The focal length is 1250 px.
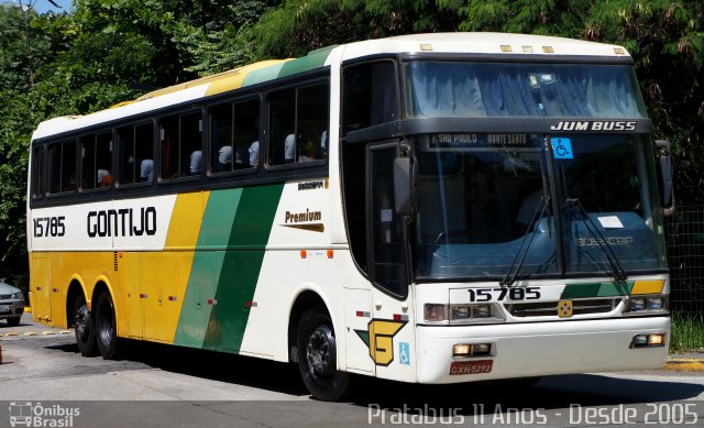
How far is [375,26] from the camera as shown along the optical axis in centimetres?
2231

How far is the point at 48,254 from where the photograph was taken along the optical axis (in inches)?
794

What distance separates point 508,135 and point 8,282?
32.0 m

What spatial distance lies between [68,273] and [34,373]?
3.34 meters

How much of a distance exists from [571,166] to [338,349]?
2.87m

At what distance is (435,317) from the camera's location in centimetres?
1090

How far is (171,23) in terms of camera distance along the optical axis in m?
33.2

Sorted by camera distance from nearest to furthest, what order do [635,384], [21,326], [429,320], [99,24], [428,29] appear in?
[429,320], [635,384], [428,29], [21,326], [99,24]

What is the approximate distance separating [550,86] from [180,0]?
2613cm

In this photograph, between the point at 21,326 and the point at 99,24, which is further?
the point at 99,24

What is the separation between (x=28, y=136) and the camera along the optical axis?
3541 cm

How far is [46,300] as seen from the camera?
20.3m

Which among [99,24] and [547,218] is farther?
[99,24]

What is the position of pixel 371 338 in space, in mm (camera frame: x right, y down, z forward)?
(180, 1161, 11680)

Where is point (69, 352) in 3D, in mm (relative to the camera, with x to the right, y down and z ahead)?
(-4483, 2202, 19859)

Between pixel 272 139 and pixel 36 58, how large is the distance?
1369 inches

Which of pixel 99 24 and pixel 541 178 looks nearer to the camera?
pixel 541 178

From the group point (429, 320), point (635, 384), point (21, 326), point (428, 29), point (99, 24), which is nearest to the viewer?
point (429, 320)

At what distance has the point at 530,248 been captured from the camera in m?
11.2

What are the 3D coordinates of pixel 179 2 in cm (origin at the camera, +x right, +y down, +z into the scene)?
(-503, -617, 3650)

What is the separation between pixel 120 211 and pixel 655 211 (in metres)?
8.30

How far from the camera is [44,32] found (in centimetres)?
4609

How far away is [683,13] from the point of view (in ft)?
57.5
